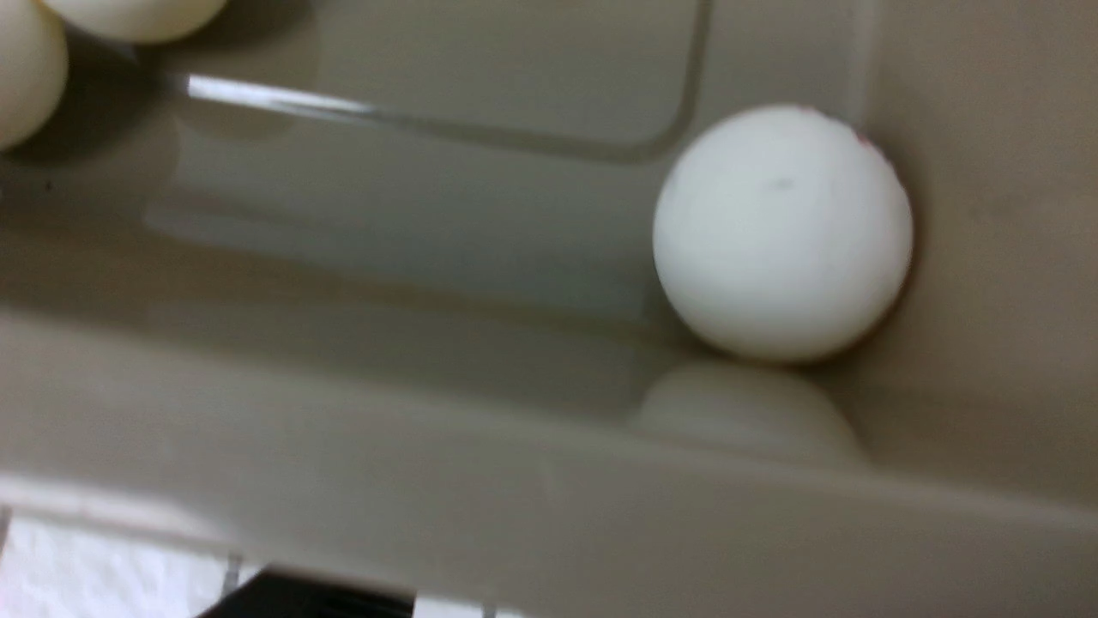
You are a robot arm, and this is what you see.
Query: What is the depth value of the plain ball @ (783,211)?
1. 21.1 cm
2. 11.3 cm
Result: 2
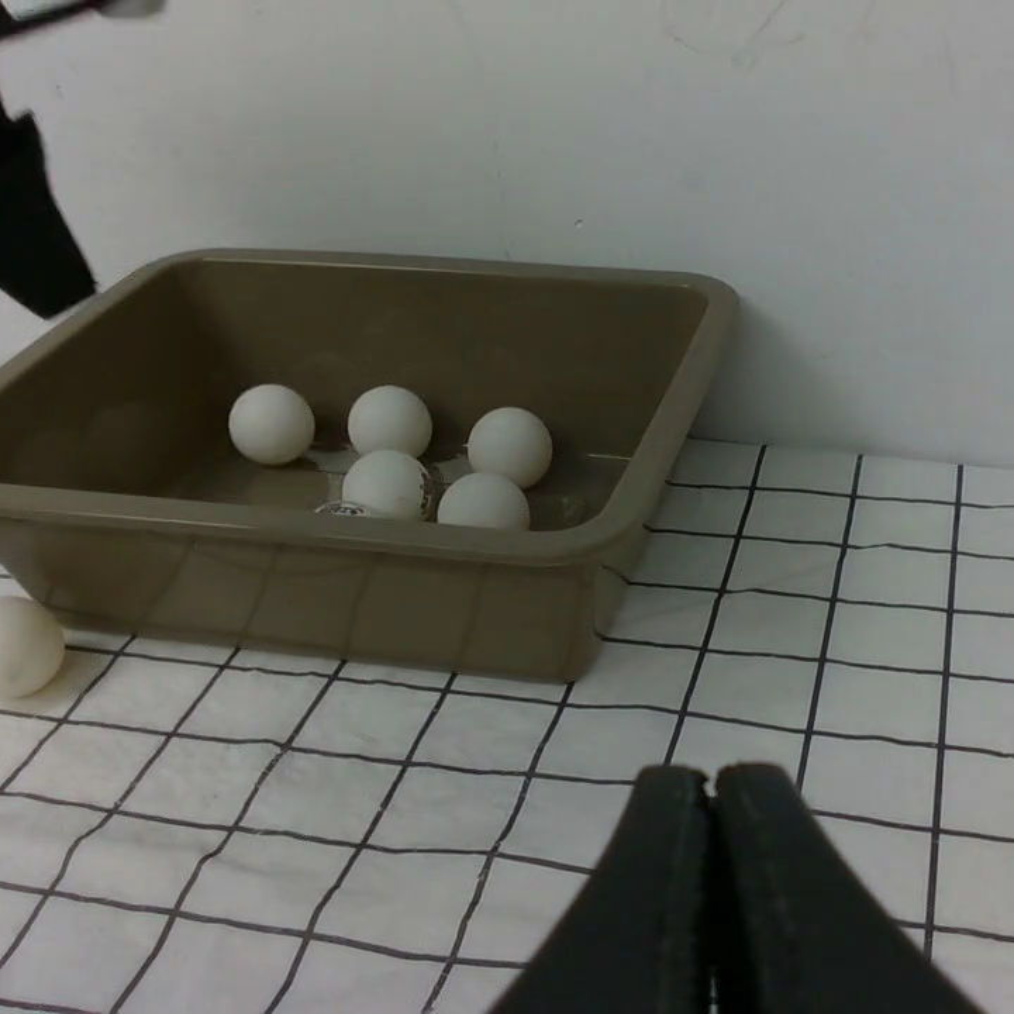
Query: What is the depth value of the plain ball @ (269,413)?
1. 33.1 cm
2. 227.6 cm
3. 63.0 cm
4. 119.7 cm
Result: 3
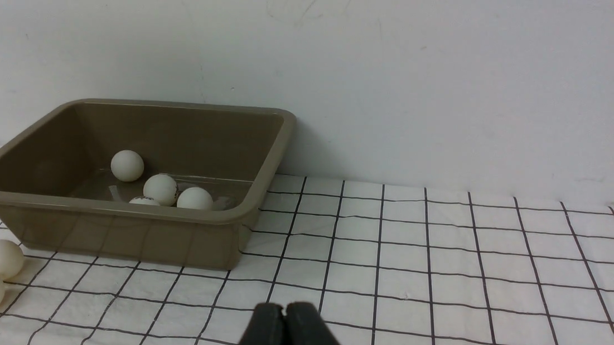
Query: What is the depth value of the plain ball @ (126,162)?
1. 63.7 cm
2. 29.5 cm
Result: 1
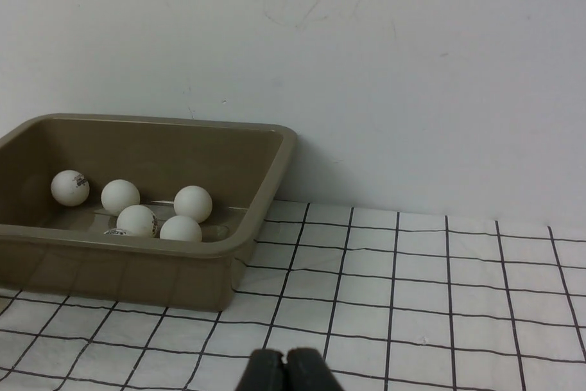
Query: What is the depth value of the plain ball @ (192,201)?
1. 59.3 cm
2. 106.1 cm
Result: 1
